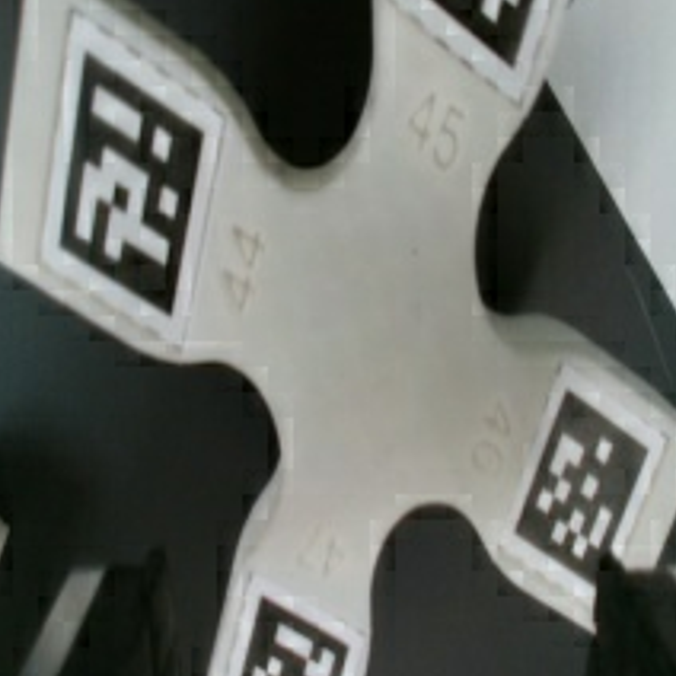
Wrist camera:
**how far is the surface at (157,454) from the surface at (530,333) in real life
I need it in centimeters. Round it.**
9

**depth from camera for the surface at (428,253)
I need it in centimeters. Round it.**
8

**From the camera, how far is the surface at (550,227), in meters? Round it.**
0.12

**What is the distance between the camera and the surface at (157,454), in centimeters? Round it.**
13

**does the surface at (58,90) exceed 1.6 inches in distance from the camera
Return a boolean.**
True

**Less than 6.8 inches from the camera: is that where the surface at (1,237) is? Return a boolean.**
True

